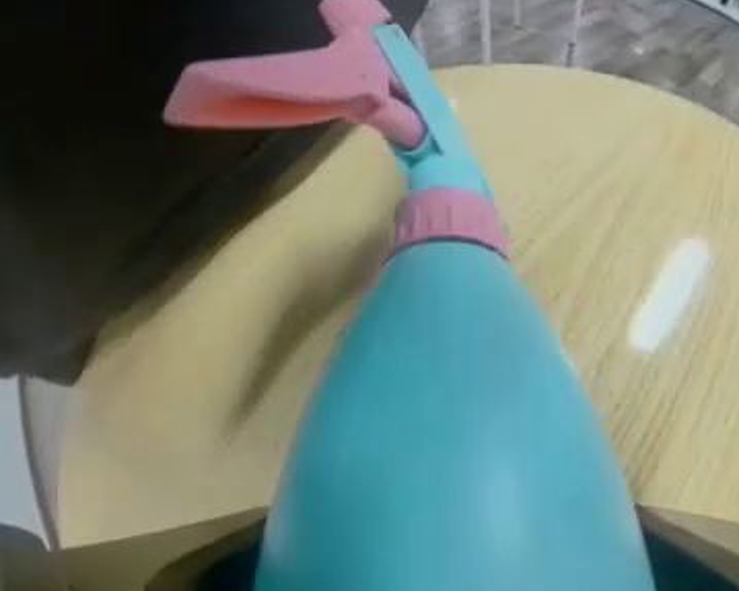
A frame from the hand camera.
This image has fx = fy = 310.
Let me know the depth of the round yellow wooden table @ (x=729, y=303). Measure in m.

0.088 m.

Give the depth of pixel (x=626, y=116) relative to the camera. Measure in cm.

14.7 cm.

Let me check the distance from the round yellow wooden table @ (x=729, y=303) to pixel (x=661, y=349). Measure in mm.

52 mm.

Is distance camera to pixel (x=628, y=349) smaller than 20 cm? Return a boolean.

True

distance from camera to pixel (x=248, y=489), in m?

0.139 m.

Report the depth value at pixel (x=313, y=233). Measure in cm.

18.0 cm.

